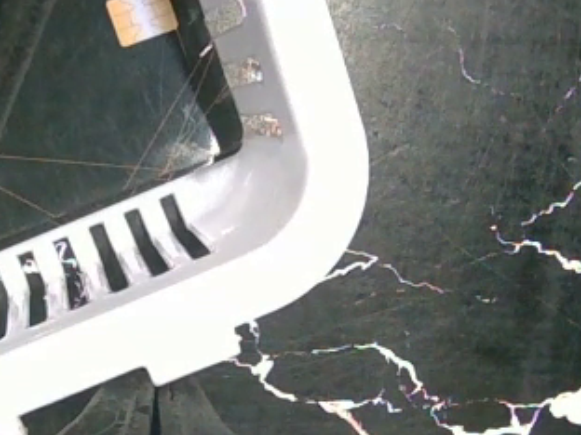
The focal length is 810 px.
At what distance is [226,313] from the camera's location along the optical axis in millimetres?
122

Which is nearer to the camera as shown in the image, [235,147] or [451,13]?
[235,147]

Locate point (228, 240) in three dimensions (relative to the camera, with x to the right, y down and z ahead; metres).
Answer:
(-0.010, 0.004, 0.131)

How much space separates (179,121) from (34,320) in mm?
45

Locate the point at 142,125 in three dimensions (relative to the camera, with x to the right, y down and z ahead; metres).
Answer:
(-0.027, -0.016, 0.144)

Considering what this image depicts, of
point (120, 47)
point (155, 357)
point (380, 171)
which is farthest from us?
point (380, 171)

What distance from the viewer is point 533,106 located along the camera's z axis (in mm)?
177

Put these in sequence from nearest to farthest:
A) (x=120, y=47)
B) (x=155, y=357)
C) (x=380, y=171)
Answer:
(x=155, y=357) → (x=120, y=47) → (x=380, y=171)

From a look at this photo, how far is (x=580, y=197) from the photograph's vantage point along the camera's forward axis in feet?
0.599

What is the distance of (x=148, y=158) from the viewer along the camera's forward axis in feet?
0.476

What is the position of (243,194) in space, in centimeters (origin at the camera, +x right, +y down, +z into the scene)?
(-0.9, -0.4, 14.2)

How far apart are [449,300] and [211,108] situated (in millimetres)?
68

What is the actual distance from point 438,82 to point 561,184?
3.6 cm

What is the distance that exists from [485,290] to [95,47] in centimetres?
9.6

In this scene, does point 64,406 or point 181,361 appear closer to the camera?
point 181,361

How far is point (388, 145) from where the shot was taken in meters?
0.169

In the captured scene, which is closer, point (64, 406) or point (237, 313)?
point (237, 313)

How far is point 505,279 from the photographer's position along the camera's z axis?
0.591 feet

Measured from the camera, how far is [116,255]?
0.139 m

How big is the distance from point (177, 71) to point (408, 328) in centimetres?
7.3

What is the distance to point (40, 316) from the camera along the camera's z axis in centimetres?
13.0

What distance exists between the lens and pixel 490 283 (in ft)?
0.588

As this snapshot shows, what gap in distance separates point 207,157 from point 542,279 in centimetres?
8.1
